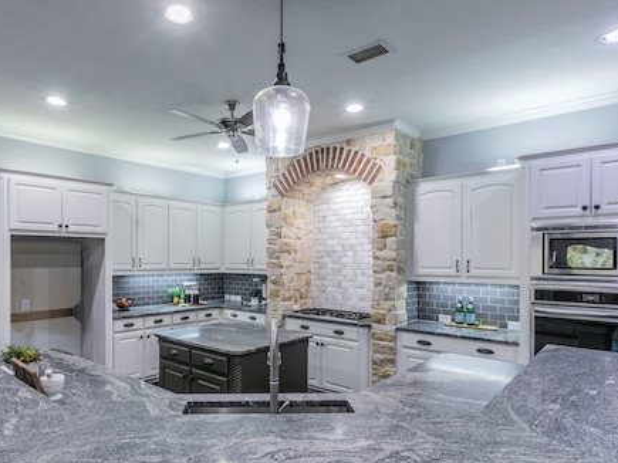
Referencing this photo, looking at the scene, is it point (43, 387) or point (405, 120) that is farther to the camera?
point (405, 120)

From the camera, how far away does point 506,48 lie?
2.97m

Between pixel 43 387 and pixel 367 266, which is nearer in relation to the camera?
pixel 43 387

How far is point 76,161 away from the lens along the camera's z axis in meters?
4.89

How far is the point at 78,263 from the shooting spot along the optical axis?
15.8ft

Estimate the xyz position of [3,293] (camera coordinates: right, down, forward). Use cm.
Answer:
(-279, 56, 363)

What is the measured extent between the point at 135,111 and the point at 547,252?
3.71 m

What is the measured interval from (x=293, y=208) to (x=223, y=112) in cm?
167

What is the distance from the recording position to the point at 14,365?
1996mm

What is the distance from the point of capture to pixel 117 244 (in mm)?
4965

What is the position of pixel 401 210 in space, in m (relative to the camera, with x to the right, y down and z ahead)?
(0.91, -0.20, 4.49)

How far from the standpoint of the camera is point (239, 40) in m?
2.67

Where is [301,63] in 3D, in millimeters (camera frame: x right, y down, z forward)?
(-62, -1157, 3018)

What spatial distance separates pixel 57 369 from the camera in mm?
2273

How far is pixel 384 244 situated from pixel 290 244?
4.10 feet

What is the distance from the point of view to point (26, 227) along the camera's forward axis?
387 centimetres

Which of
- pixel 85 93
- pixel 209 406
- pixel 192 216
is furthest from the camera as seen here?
pixel 192 216

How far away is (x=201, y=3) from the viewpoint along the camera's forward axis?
2255mm

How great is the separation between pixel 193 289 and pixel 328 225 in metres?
2.15

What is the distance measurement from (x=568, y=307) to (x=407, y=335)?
1.36m

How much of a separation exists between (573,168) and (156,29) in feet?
10.3

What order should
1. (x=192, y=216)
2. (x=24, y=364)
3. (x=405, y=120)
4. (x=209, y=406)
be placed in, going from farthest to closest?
1. (x=192, y=216)
2. (x=405, y=120)
3. (x=24, y=364)
4. (x=209, y=406)

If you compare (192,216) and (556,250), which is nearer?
(556,250)
